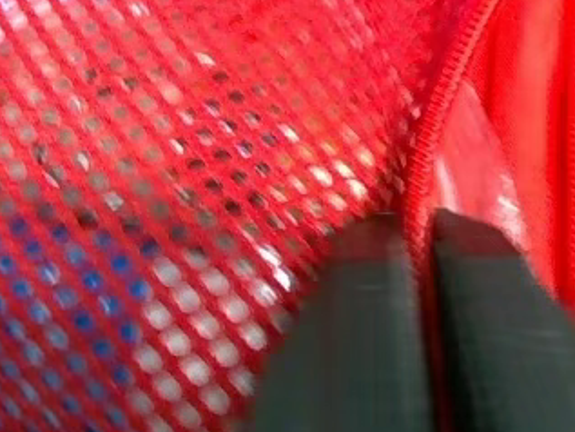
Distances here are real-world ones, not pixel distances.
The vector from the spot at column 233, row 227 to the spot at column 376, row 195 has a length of 0.7 inches.
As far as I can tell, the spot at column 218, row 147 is 3.7 inches from the camera.
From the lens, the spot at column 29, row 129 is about 3.8 inches away.
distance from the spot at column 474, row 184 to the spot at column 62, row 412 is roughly 2.4 inches
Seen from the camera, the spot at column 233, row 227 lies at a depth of 3.6 inches.
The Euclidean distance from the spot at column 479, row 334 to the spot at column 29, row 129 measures 2.6 inches.
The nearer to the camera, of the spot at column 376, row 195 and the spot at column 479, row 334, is the spot at column 479, row 334.
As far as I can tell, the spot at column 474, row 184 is 3.8 inches from the camera.
